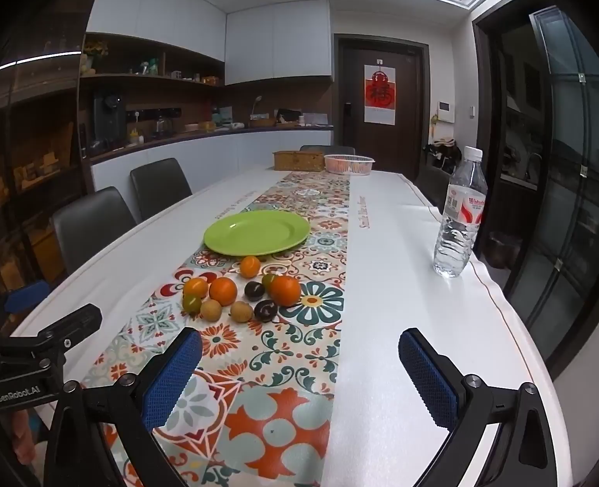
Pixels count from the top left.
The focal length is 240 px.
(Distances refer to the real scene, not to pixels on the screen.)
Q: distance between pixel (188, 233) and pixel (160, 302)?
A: Around 25.5 cm
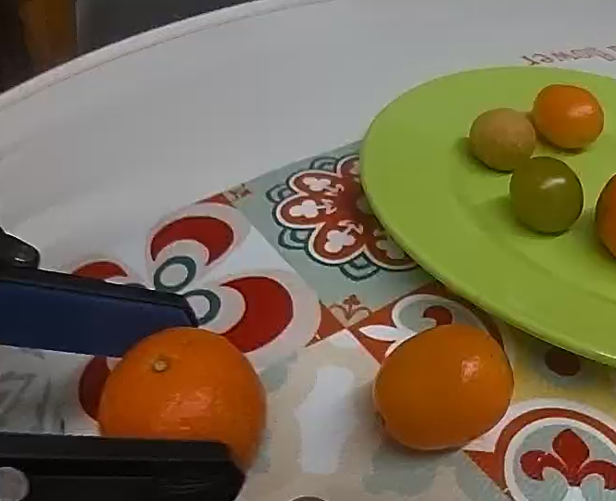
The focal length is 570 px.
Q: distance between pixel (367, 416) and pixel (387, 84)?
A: Around 22.8 cm
